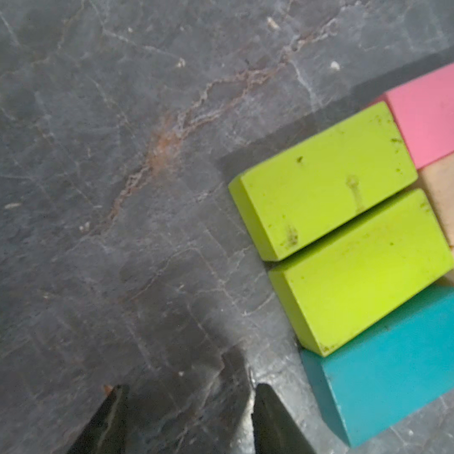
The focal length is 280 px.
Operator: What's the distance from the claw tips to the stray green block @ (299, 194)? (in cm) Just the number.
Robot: 7.6
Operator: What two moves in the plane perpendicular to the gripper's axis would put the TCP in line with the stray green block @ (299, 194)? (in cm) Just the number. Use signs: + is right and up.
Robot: (+3.7, +6.0)
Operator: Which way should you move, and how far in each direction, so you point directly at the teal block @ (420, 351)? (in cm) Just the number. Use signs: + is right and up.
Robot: (+8.0, +1.3)
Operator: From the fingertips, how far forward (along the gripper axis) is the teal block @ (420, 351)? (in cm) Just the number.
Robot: 1.0
